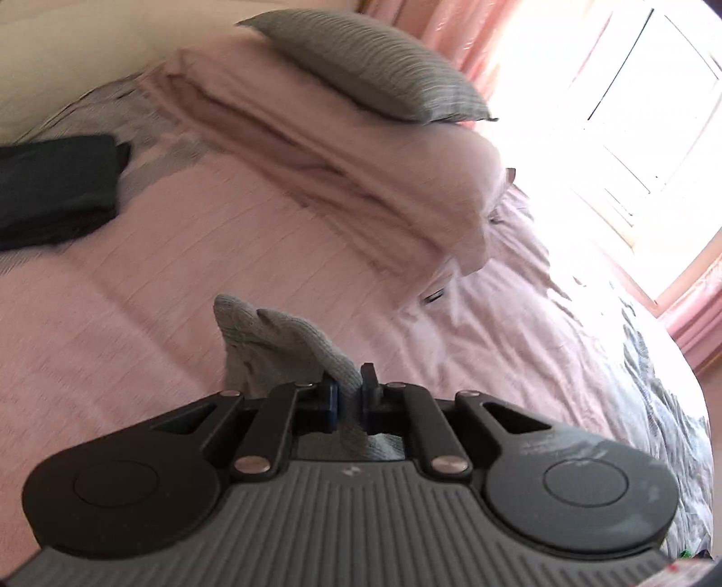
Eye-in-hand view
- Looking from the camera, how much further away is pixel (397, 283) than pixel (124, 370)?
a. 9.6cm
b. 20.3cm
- b
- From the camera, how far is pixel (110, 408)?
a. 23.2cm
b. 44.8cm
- a
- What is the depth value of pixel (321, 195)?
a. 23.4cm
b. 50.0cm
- b
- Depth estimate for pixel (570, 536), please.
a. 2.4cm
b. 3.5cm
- b
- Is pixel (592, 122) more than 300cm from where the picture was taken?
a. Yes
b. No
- b
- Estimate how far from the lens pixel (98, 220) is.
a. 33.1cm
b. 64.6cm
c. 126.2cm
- a
